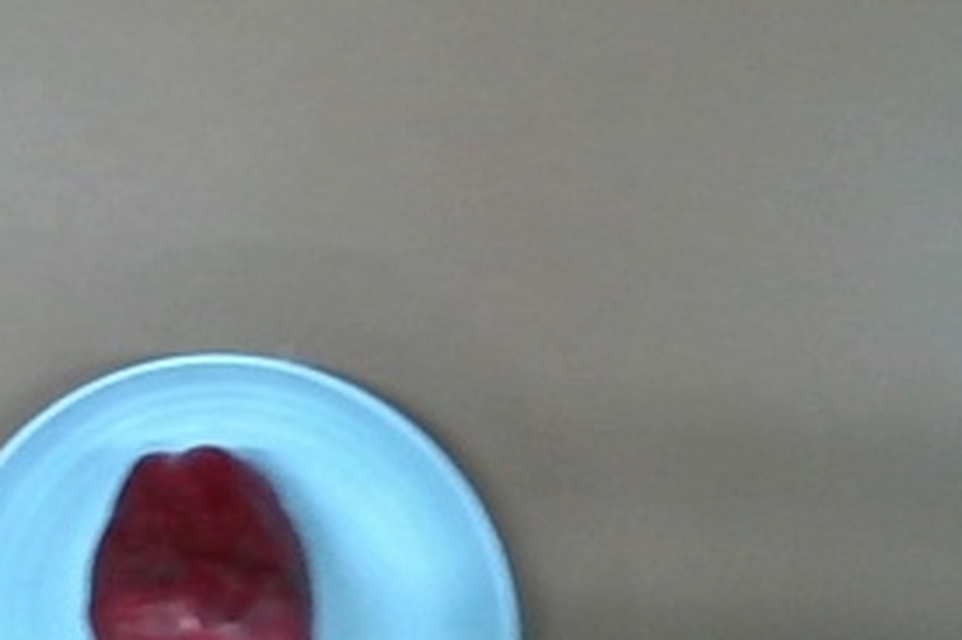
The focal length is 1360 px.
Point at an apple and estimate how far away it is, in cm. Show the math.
Location: (204, 585)
Opposite edges: (92, 577), (306, 577)
Size in pixels = 306 - 92 = 214 px
Real size ≈ 6.6 cm
Distance = focal length × real size / size in pixels = 1360 × 6.6 / 214 = 41.9 cm
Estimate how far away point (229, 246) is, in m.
0.479
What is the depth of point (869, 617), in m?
0.474
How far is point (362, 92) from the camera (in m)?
0.474
